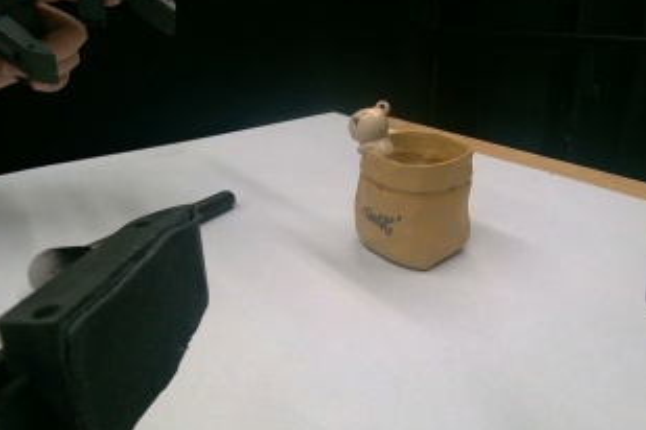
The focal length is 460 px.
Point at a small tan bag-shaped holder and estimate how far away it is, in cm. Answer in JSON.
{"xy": [412, 182], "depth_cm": 28.3}
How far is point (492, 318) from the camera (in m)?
0.262
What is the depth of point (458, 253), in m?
0.330
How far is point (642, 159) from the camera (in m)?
1.969
